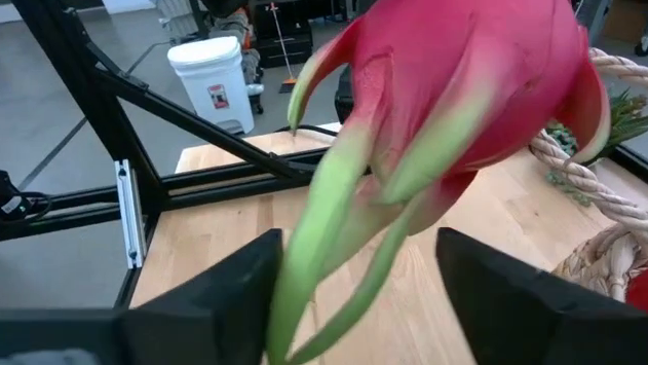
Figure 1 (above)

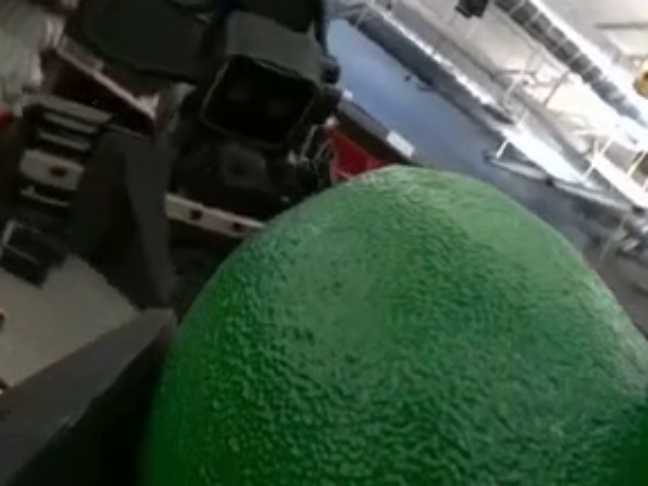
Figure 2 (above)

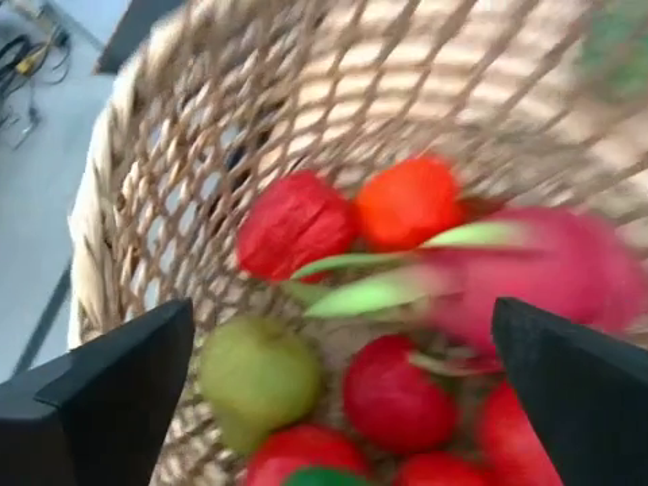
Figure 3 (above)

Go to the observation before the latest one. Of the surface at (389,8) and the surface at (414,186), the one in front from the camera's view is the surface at (414,186).
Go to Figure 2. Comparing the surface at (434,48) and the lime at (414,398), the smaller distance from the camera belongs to the lime at (414,398).
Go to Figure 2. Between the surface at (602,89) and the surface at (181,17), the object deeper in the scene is the surface at (602,89).
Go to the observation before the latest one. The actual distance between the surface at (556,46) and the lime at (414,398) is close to 491 cm.
